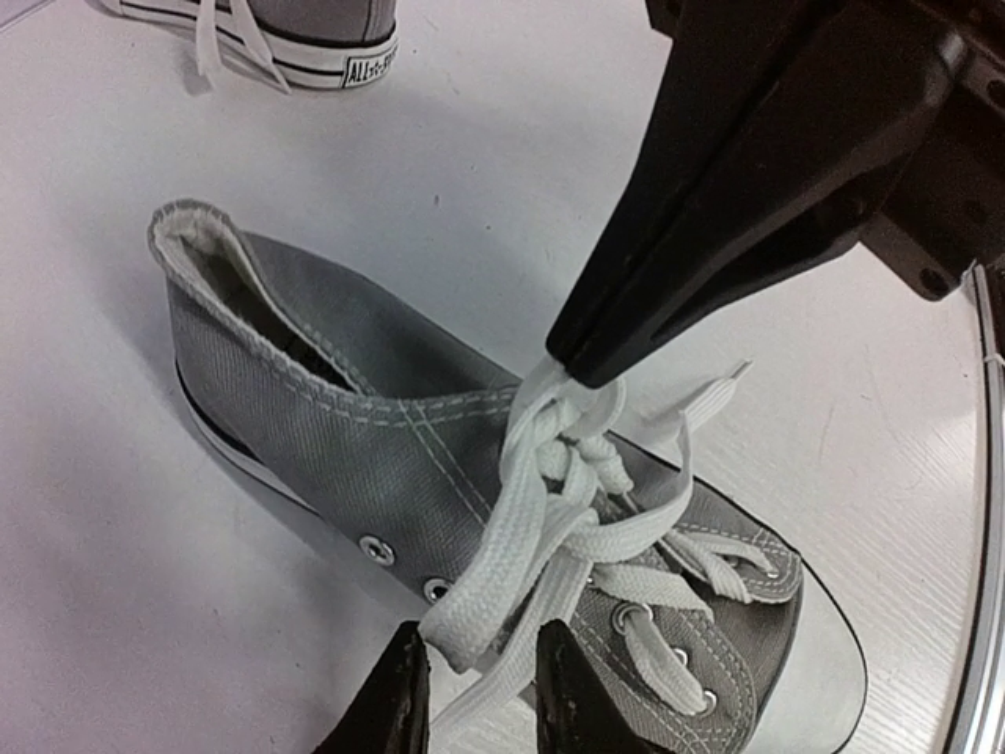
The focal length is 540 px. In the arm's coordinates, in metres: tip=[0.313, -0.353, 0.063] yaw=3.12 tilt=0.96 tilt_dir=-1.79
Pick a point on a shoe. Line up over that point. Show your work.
Shoe: pixel (482, 487)
Spot straight below the gripper: (490, 638)
Gap right in the image ≈ -0.001 m
Gap up in the image ≈ 0.032 m
Image right, in the arm's axes = (cos(yaw), sin(yaw)) = (cos(3.12), sin(3.12)) = (-1.000, 0.022)
Image up, in the arm's axes = (-sin(yaw), cos(yaw)) = (-0.022, -1.000)
Move = gap right × image right + gap up × image up = -0.001 × (-1.000, 0.022) + 0.032 × (-0.022, -1.000) = (0.000, -0.032) m
Target = tip + move = (0.313, -0.353) + (0.000, -0.032) = (0.313, -0.385) m
Distance to move = √(0.000² + (-0.032)²) = 0.032 m
Lined up before the move (within 0.02 m)? 0.032 ≥ 0.02, so no
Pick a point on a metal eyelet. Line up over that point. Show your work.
Metal eyelet: pixel (379, 550)
Spot straight below the gripper: (490, 638)
Gap right in the image ≈ -0.021 m
Gap up in the image ≈ 0.019 m
Image right, in the arm's axes = (cos(yaw), sin(yaw)) = (cos(3.12), sin(3.12)) = (-1.000, 0.022)
Image up, in the arm's axes = (-sin(yaw), cos(yaw)) = (-0.022, -1.000)
Move = gap right × image right + gap up × image up = -0.021 × (-1.000, 0.022) + 0.019 × (-0.022, -1.000) = (0.021, -0.019) m
Target = tip + move = (0.313, -0.353) + (0.021, -0.019) = (0.334, -0.372) m
Distance to move = √(0.021² + (-0.019)²) = 0.028 m
Lined up before the move (within 0.02 m)? 0.028 ≥ 0.02, so no
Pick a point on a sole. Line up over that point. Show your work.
Sole: pixel (311, 63)
Spot straight below the gripper: (490, 638)
Gap right in the image ≈ -0.075 m
Gap up in the image ≈ 0.222 m
Image right, in the arm's axes = (cos(yaw), sin(yaw)) = (cos(3.12), sin(3.12)) = (-1.000, 0.022)
Image up, in the arm's axes = (-sin(yaw), cos(yaw)) = (-0.022, -1.000)
Move = gap right × image right + gap up × image up = -0.075 × (-1.000, 0.022) + 0.222 × (-0.022, -1.000) = (0.070, -0.224) m
Target = tip + move = (0.313, -0.353) + (0.070, -0.224) = (0.383, -0.577) m
Distance to move = √(0.070² + (-0.224)²) = 0.235 m
Lined up before the move (within 0.02 m)? 0.235 ≥ 0.02, so no
